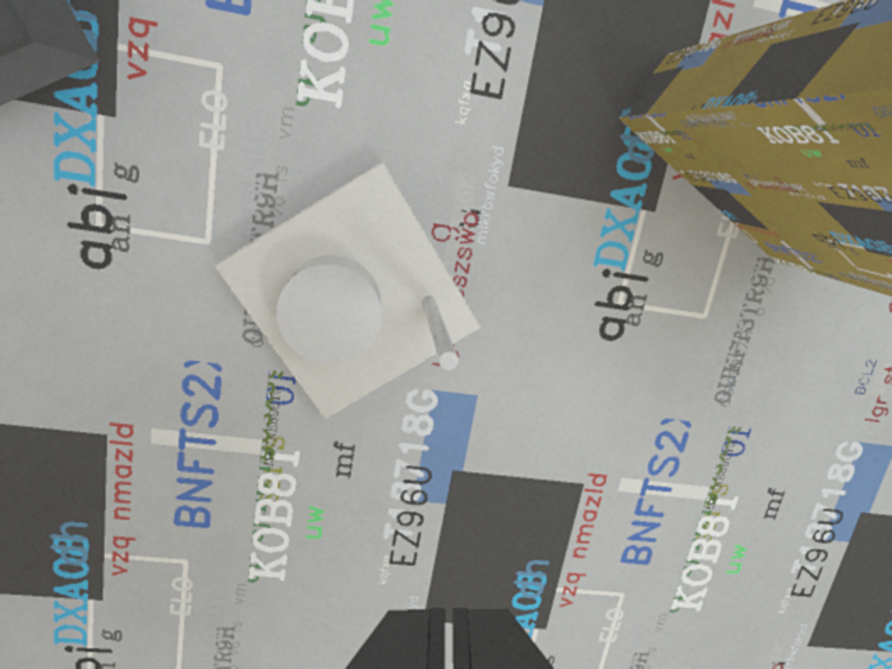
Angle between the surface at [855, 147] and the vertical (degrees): 0
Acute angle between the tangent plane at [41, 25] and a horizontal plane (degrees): 90
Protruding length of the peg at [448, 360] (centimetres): 6.2
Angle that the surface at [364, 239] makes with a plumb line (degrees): 90
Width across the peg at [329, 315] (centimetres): 3.3
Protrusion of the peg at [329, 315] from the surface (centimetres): 1.7
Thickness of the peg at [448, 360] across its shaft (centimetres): 0.5
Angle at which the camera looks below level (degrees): 72
